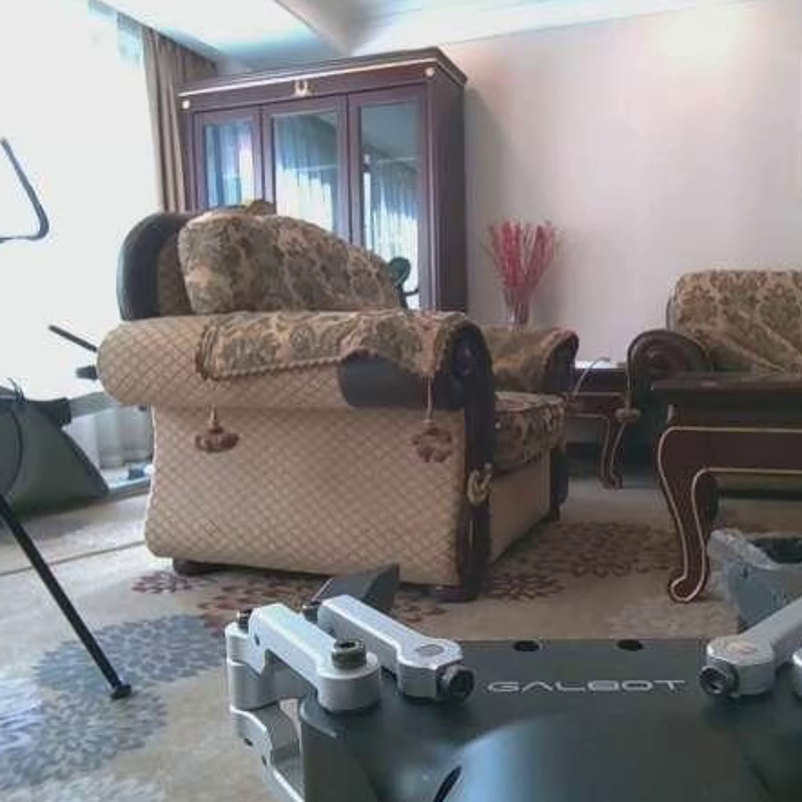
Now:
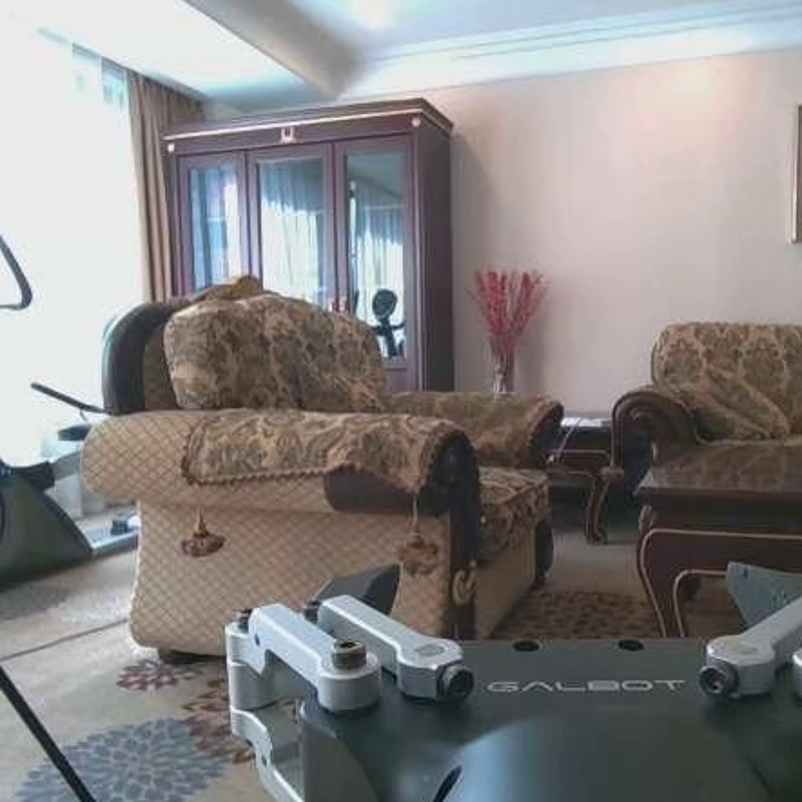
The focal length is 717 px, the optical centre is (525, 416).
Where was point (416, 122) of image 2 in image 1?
[430, 72]
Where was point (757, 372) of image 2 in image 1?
[774, 318]
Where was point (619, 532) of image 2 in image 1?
[634, 479]
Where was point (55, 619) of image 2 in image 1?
[71, 542]
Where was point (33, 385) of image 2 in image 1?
[50, 327]
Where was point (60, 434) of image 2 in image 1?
[77, 372]
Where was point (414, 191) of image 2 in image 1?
[428, 143]
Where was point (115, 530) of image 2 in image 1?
[131, 476]
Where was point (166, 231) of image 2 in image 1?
[181, 188]
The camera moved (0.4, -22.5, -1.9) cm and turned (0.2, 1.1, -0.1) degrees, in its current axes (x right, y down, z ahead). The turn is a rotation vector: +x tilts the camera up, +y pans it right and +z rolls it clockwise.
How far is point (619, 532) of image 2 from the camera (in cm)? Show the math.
In image 1: (634, 479)
Lens distortion: small
Corrected for the turn = (634, 479) rotated by (-0.2, -1.1, 0.1) degrees = (620, 482)
Shift in y = 482 - 532 = -50 px
Pixels from centre = 482 - 416 = 66 px
Depth = (focal length * move down - pixels from centre * move ahead) / shift = (717 * (-22.5) - 66 * (-1.9)) / (-50) = (-16132.5 - (-125.4)) / (-50) = -16007.1 / (-50) = 320.1 cm
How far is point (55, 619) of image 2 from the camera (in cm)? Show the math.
In image 1: (71, 542)
Lens distortion: small
Corrected for the turn = (71, 542) rotated by (-0.2, -1.1, 0.1) degrees = (51, 545)
Shift in y = 545 - 619 = -74 px
Pixels from centre = 545 - 416 = 129 px
Depth = (focal length * move down - pixels from centre * move ahead) / shift = (717 * (-22.5) - 129 * (-1.9)) / (-74) = (-16132.5 - (-245.1)) / (-74) = -15887.4 / (-74) = 214.7 cm
